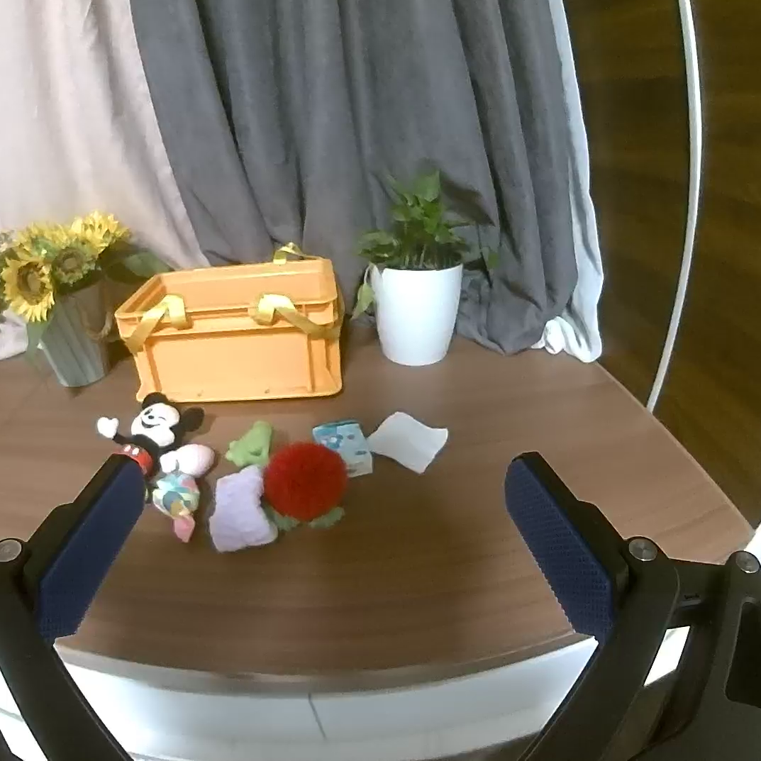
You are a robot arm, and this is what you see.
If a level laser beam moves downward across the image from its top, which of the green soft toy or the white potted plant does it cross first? The white potted plant
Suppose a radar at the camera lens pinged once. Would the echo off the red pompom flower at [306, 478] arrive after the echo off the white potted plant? No
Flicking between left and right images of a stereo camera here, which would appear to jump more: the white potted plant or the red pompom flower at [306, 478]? The red pompom flower
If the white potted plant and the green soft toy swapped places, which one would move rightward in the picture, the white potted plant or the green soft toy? The green soft toy
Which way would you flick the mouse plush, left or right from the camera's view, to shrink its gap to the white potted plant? Right
